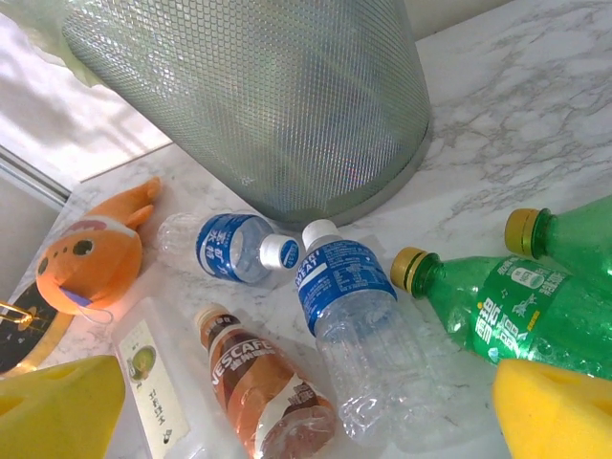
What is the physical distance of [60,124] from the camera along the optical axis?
649 mm

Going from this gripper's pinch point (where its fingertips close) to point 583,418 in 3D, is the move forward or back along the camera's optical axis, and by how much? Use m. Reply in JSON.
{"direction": "back", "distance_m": 0.028}

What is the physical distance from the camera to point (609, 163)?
10.19 inches

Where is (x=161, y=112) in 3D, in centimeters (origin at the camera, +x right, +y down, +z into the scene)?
(-10.0, -8.3, 25.9)

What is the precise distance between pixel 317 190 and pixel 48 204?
2.419 ft

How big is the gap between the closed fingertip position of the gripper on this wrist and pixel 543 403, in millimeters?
51

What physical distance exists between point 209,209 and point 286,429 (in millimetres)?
318

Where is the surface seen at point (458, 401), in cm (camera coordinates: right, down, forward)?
(9.3, 10.3, 22.7)

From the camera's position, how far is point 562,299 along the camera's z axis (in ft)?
0.574

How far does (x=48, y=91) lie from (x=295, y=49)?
1.827 feet

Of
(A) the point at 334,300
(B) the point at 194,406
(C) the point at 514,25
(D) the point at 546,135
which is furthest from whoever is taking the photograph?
(C) the point at 514,25

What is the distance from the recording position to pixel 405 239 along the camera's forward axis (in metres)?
0.308

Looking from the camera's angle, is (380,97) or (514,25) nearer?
(380,97)

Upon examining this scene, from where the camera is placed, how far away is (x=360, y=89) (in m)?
0.258

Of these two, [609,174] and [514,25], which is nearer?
[609,174]

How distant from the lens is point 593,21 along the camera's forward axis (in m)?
0.333

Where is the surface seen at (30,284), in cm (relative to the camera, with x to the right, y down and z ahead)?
(-46.5, 8.7, 62.9)

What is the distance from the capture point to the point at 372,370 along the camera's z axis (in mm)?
203

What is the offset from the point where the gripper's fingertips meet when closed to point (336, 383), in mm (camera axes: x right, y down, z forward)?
(17, 50, 121)

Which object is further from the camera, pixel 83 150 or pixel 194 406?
pixel 83 150

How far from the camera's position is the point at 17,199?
75.3cm

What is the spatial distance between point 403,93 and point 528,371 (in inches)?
9.94

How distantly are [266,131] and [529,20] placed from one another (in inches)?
12.23

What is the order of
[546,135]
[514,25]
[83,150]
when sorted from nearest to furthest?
[546,135]
[514,25]
[83,150]

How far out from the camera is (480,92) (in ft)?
1.164

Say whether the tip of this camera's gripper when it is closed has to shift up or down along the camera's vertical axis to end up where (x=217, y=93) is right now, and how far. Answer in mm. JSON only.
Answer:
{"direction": "up", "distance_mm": 123}

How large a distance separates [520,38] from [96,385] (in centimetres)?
44.4
